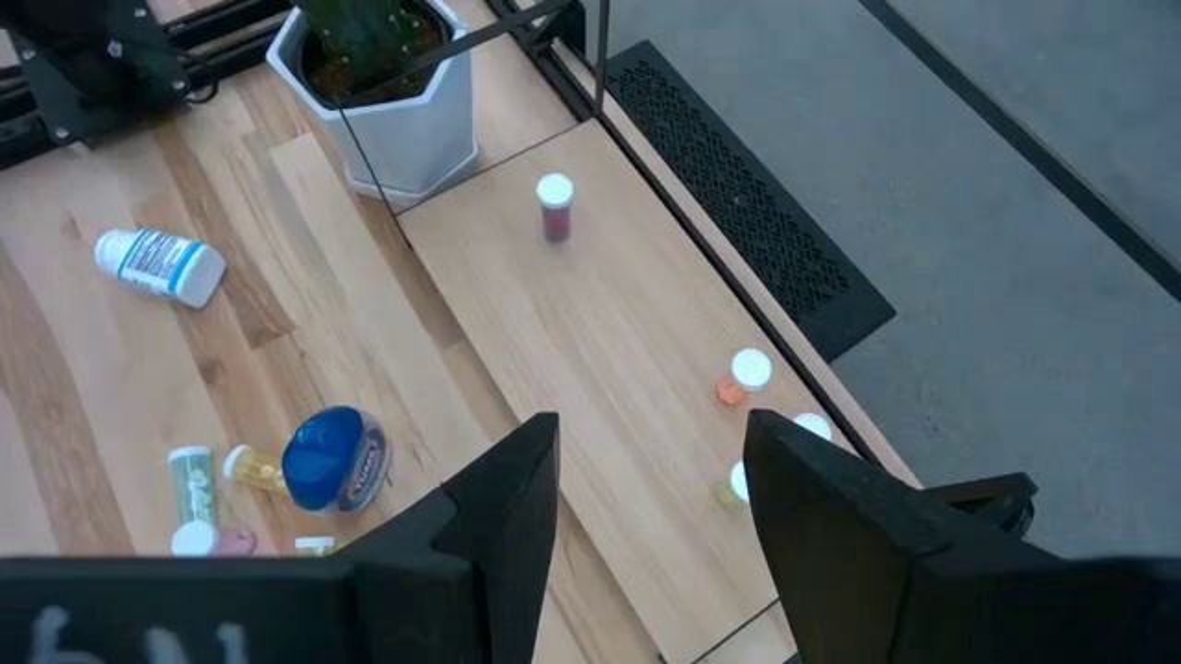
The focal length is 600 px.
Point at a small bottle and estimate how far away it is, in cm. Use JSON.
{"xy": [556, 187], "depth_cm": 43.6}
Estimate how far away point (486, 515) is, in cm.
6.6
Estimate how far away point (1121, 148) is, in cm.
167.6
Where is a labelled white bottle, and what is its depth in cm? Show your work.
Position in the image: (167, 264)
Endpoints: (149, 290), (168, 234)
Apparent size = sqrt((168 - 149)^2 + (290 - 234)^2) = 59 px
True size ≈ 4.9 cm
Distance = focal length * true size / apparent size = 600 * 4.9 / 59 = 49.8 cm
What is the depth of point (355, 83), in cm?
43.5
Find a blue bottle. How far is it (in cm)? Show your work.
Position in the image: (338, 450)
Endpoints: (335, 406), (335, 509)
Apparent size = 509 - 406 = 103 px
True size ≈ 7.0 cm
Distance = focal length * true size / apparent size = 600 * 7.0 / 103 = 40.8 cm
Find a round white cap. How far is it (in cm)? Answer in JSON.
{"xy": [751, 362], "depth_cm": 39.0}
